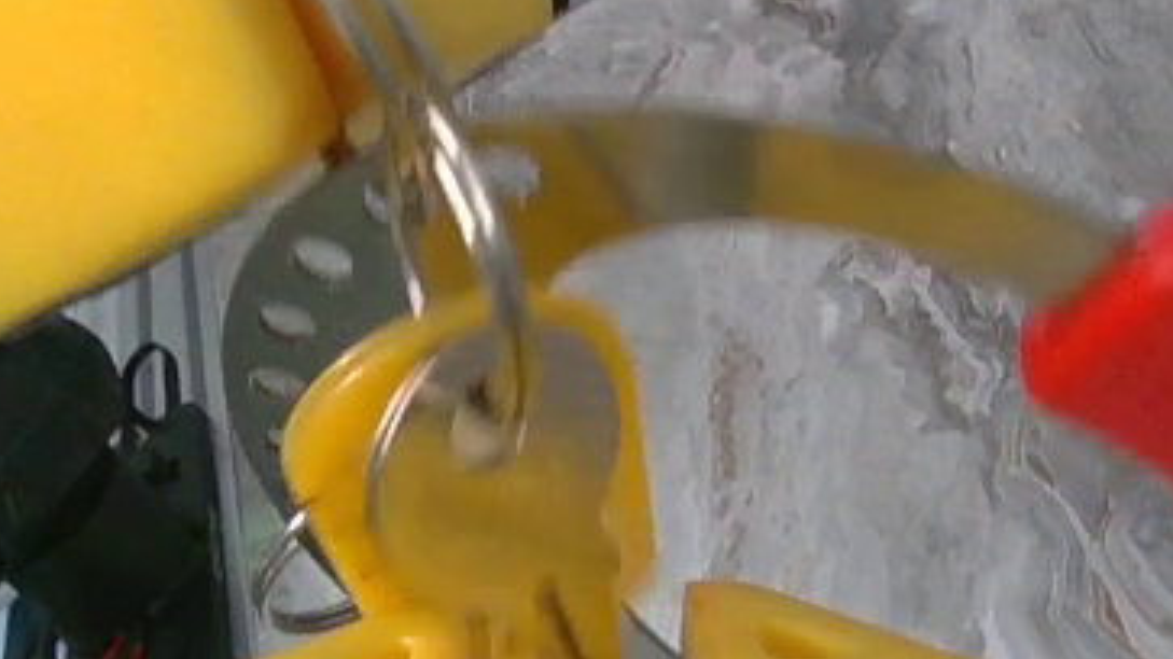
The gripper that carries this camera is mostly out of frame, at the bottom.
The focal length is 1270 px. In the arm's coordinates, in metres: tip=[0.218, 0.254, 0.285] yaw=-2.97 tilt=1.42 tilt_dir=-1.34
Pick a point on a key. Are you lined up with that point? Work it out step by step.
Key: at (570, 505)
Spot straight below the gripper: (587, 650)
Error right in the image ≈ 0.003 m
Error up in the image ≈ 0.002 m
Image right, in the arm's axes = (cos(yaw), sin(yaw)) = (cos(-2.97), sin(-2.97)) = (-0.985, -0.171)
Image up, in the arm's axes = (-sin(yaw), cos(yaw)) = (0.171, -0.985)
Move = error right × image right + error up × image up = 0.003 × (-0.985, -0.171) + 0.002 × (0.171, -0.985) = (-0.003, -0.002) m
Goal = tip + move = (0.218, 0.254) + (-0.003, -0.002) = (0.215, 0.252) m
Length of the move = √((-0.003)² + (-0.002)²) = 0.004 m
Lined up (within 0.02 m)? 0.004 < 0.02, so yes
